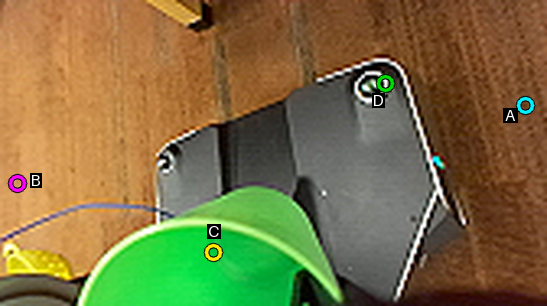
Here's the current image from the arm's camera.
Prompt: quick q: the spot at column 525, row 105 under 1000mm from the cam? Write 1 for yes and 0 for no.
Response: 1

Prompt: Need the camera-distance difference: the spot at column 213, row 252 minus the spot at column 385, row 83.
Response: roughly -328mm

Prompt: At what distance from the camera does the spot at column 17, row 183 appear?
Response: roughly 1884mm

